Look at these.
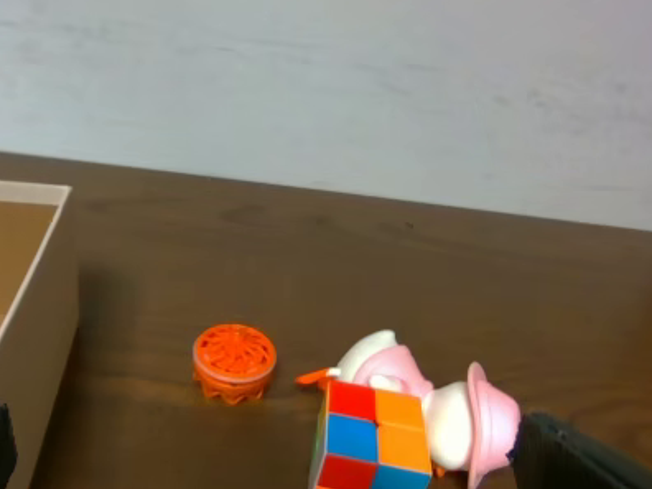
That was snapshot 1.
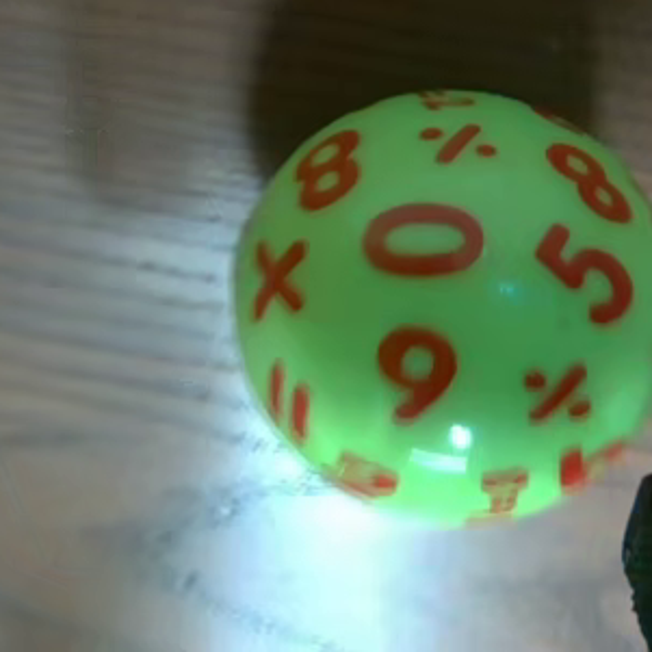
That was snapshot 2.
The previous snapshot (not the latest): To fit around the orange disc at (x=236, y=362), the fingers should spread fifty millimetres.
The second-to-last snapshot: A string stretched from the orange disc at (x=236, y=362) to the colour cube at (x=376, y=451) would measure one hundred eight millimetres.
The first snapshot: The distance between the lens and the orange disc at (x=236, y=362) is three hundred twenty-six millimetres.
